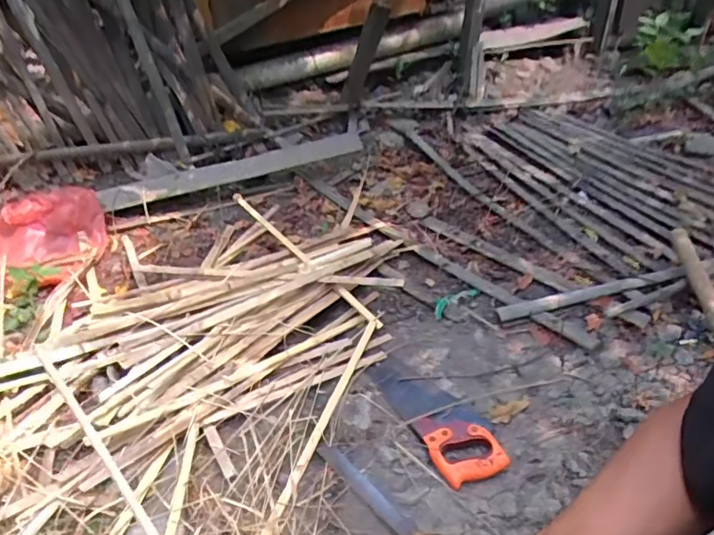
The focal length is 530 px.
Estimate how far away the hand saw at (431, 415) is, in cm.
98.9
